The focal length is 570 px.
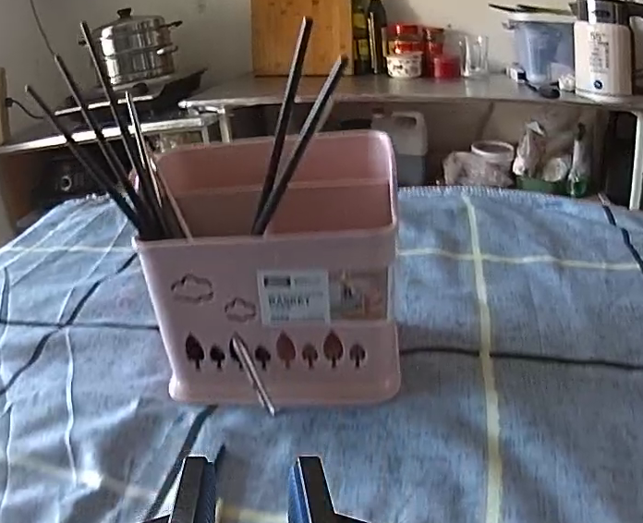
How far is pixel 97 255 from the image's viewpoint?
1.880ft

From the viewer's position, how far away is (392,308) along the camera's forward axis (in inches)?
12.54

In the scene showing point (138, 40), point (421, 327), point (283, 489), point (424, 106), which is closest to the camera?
point (283, 489)

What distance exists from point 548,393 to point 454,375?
61 millimetres

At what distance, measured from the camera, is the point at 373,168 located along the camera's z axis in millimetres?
361

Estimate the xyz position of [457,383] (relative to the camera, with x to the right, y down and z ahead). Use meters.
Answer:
(0.085, 0.073, 0.340)

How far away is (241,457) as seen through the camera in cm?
29.3

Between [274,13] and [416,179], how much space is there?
25.35 inches

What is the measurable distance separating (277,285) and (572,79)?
121.1cm

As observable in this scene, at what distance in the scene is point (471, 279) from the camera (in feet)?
1.521

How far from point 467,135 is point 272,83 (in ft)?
1.929

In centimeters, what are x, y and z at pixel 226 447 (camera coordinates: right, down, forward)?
(-5.2, 10.3, 30.1)

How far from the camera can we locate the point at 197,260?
304 mm

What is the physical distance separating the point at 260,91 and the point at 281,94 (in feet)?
0.305

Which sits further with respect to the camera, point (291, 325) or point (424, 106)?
point (424, 106)

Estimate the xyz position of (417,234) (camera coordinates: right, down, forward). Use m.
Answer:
(0.093, -0.027, 0.549)

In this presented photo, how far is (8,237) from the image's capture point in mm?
1573

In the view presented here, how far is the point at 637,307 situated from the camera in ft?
1.315

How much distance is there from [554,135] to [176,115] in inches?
40.11

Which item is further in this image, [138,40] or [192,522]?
[138,40]

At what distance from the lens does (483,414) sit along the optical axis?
1.020 ft

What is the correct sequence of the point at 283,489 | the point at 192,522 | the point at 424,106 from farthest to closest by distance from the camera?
the point at 424,106, the point at 283,489, the point at 192,522
